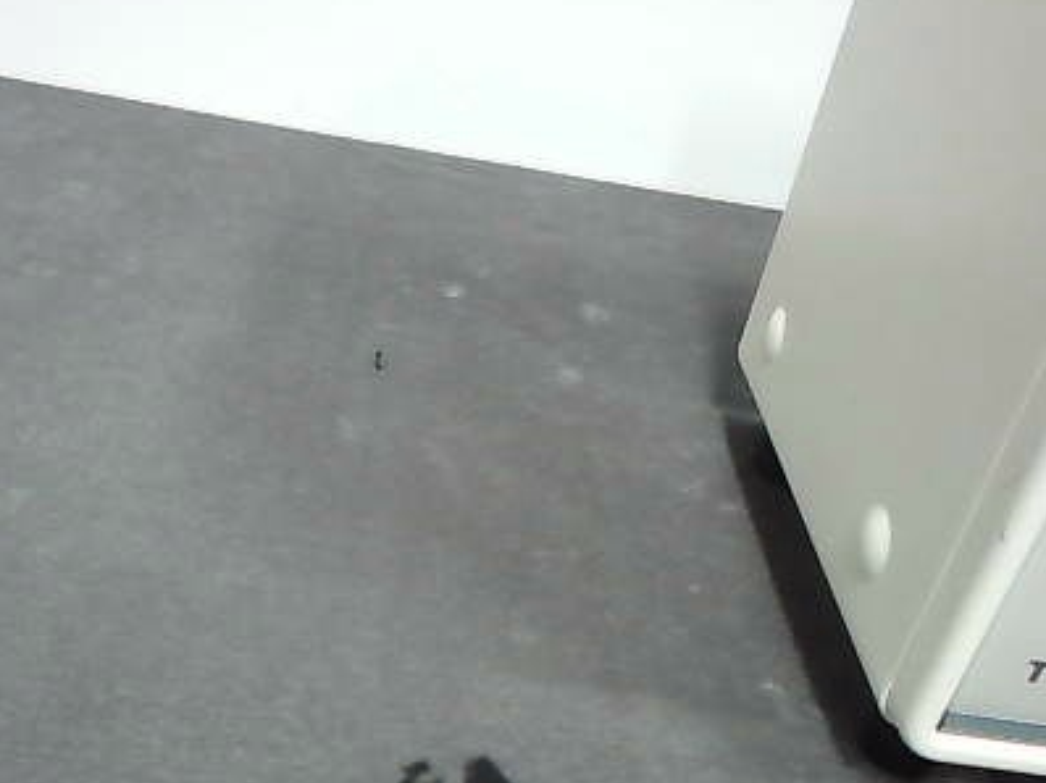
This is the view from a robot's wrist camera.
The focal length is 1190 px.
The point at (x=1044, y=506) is 95 mm above the table.
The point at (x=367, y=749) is 0 mm above the table.
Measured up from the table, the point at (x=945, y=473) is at 85 mm.
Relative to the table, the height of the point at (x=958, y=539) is 78 mm.
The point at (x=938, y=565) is 69 mm above the table.
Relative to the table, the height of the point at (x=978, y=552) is 80 mm.
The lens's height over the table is 206 mm.
